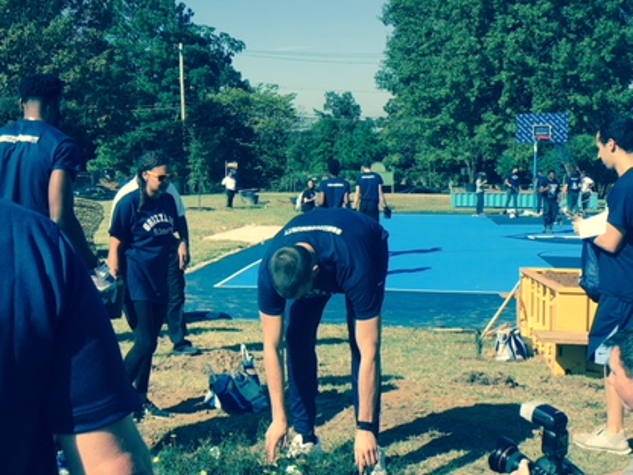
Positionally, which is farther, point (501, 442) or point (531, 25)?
point (531, 25)

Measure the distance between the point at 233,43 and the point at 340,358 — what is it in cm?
7098

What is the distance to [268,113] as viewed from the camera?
228ft

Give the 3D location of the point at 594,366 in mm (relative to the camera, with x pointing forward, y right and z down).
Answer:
(9571, 2749, 1275)

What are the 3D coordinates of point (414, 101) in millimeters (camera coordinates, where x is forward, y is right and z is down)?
(54284, 5585, -7780)

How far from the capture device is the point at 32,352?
4.80 feet

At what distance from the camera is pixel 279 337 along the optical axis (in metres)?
5.51

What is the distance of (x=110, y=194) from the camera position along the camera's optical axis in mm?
53491

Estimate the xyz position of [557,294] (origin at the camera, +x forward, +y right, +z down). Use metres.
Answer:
(9.57, 2.39, 0.57)

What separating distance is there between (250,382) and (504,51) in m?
46.3

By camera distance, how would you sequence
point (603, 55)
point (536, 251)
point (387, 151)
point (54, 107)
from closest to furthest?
point (54, 107)
point (536, 251)
point (603, 55)
point (387, 151)

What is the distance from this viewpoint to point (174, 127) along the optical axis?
5968cm

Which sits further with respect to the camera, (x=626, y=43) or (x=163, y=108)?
(x=163, y=108)

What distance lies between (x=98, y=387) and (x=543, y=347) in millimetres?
8914

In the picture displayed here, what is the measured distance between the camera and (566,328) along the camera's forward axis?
9.58 meters

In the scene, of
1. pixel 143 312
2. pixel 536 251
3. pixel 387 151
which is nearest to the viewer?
pixel 143 312

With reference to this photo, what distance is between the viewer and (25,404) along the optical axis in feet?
4.93

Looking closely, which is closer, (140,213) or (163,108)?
(140,213)

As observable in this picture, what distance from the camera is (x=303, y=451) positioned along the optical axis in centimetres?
582

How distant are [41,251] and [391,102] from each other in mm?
66567

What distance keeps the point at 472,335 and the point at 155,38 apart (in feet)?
204

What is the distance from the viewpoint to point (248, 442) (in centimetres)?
674

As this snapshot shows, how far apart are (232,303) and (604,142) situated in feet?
27.2
